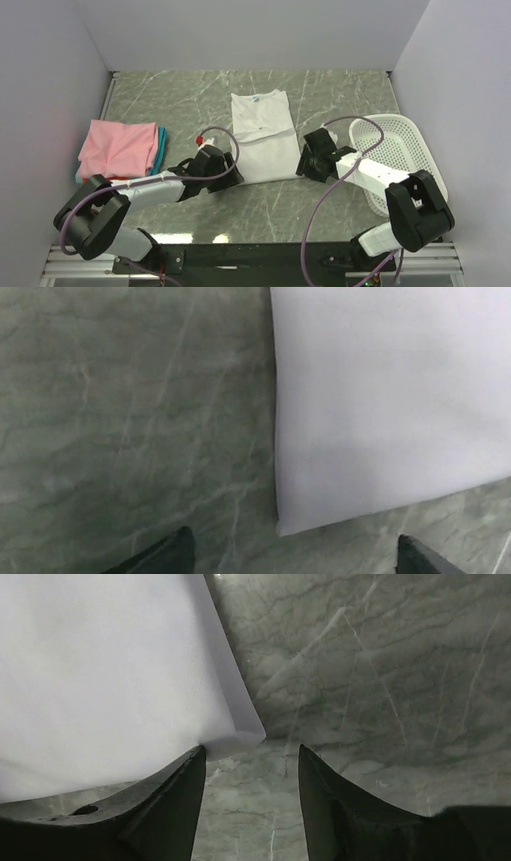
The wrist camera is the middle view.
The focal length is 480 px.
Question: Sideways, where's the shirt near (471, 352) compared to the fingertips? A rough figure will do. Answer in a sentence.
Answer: The side offset from the fingertips to the shirt near (471, 352) works out to 3 inches to the right.

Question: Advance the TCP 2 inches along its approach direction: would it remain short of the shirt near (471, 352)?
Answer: Yep

